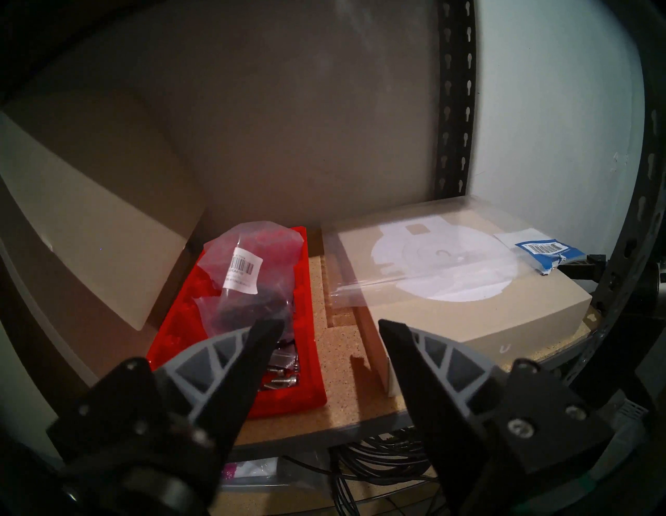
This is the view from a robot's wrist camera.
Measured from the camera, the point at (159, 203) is 0.227 metres away.
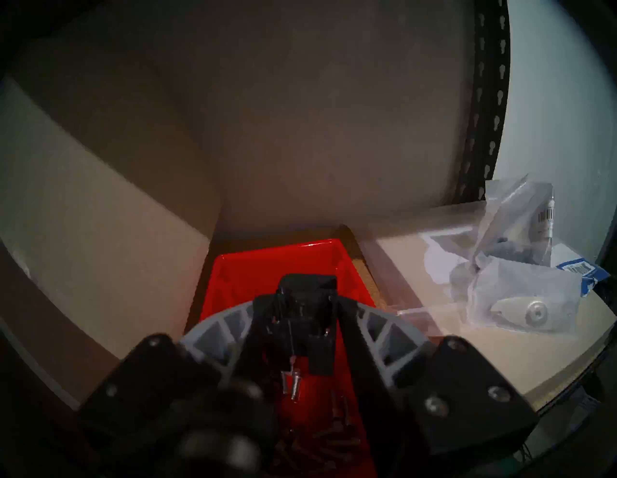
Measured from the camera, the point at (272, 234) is 0.377 metres away.
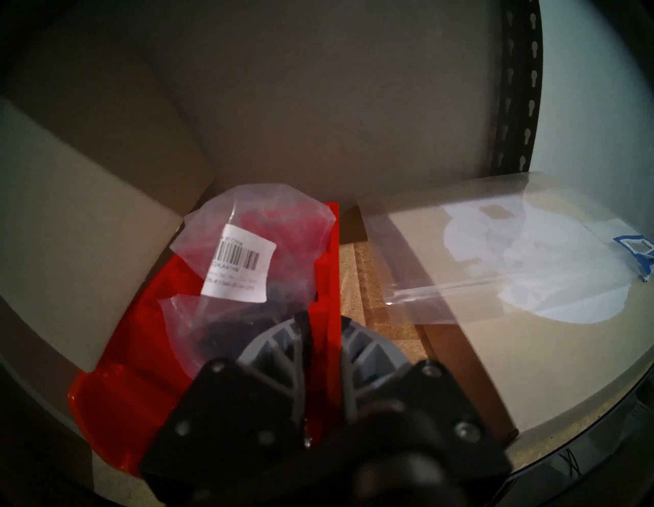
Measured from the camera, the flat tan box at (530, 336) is 0.102 metres away.
